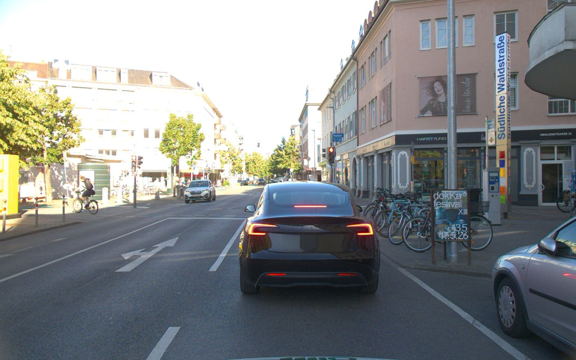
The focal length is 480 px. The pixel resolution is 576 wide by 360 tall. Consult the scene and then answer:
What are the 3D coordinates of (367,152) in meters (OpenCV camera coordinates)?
(5.47, -1.74, 35.69)

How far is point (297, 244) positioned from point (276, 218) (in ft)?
1.27

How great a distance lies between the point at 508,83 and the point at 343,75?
2979 centimetres

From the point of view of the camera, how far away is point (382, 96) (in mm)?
30672

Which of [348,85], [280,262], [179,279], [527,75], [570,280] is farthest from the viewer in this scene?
[348,85]

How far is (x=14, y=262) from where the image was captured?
31.2 feet

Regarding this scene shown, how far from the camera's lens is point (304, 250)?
225 inches

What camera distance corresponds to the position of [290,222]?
5.74 m

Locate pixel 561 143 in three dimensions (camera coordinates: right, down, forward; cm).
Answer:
(1377, -165, 2483)

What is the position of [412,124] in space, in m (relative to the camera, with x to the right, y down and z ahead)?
(6.69, -2.81, 27.17)

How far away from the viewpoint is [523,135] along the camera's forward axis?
995 inches

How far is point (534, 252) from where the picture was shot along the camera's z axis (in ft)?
14.9

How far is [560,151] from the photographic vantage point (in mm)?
26227

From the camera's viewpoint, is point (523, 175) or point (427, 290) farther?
point (523, 175)

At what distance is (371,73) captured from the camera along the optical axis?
1365 inches

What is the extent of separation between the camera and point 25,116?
22.1 m

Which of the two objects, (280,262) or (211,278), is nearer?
(280,262)

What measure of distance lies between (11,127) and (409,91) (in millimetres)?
19768

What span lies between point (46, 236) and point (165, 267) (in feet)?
25.6

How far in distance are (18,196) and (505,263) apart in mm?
19836

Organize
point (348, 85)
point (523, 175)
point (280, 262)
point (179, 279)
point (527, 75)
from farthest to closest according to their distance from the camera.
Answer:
point (348, 85) → point (523, 175) → point (527, 75) → point (179, 279) → point (280, 262)

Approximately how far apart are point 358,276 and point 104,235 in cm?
1024

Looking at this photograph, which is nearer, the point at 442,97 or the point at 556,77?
the point at 556,77
